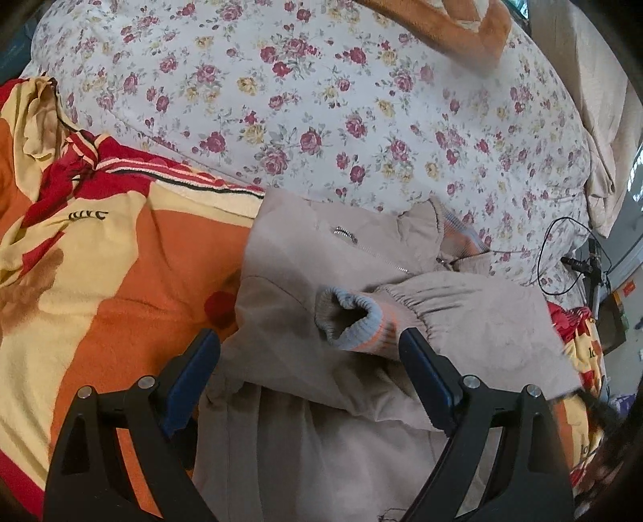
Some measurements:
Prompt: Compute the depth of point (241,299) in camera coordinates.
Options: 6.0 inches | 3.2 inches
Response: 6.0 inches

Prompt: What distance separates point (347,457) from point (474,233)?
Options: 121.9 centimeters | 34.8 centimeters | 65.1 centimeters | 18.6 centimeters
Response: 34.8 centimeters

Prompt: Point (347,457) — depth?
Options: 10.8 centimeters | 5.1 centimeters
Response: 10.8 centimeters

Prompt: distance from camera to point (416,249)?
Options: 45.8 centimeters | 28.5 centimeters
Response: 28.5 centimeters

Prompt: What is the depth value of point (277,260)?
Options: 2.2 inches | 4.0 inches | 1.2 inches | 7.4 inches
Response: 7.4 inches

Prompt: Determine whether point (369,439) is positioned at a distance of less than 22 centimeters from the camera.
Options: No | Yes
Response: Yes

